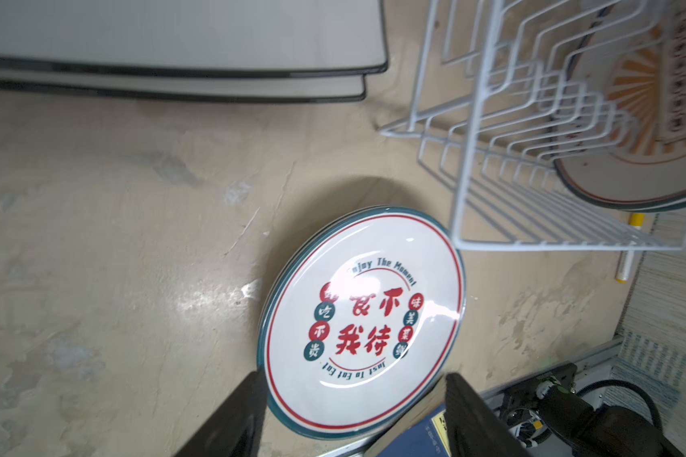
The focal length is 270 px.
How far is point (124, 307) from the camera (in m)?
0.170
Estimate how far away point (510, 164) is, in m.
0.298
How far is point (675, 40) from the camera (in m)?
0.215
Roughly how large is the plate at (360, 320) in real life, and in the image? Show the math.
Actual size: about 19.5 cm
Edge pixels: (303, 434), (415, 210)
Apparent size = sqrt((415 - 303)^2 + (434 - 210)^2) = 250 px
